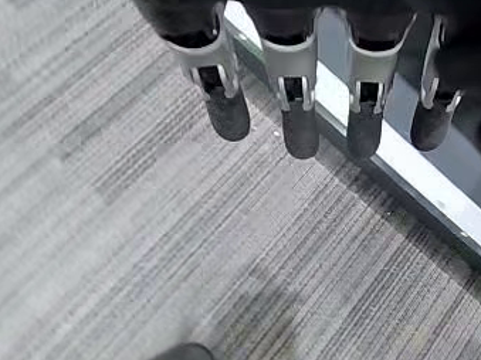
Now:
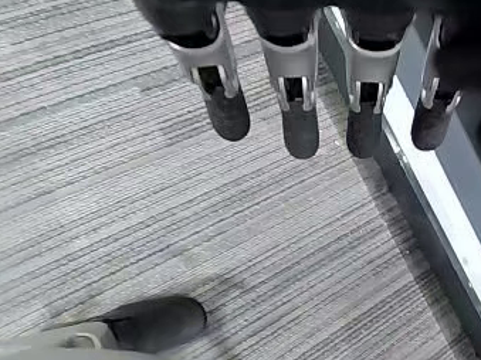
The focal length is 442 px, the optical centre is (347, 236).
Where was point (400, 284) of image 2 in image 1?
[393, 248]
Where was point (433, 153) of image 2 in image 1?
hidden
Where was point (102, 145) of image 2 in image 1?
[45, 229]
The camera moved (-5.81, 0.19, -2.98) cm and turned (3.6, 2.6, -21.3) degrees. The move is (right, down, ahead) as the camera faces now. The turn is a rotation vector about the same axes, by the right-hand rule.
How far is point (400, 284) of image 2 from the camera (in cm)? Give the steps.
In image 1: (393, 248)
Lens distortion: small
With the camera's turn undone = (393, 248) rotated by (-3.6, -2.6, 21.3) degrees = (361, 287)
Disparity in x = 361 - 400 = -39 px
Pixels from centre = 361 - 347 = 14 px
Depth = (focal length * move right - pixels from centre * move ahead) / disparity = (442 * (-5.81) - 14 * (-2.98)) / (-39) = (-2568.02 - (-41.72)) / (-39) = -2526.3 / (-39) = 64.8 cm
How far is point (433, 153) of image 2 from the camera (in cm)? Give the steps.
In image 1: hidden, so can't triangulate
Depth: about 54.6 cm
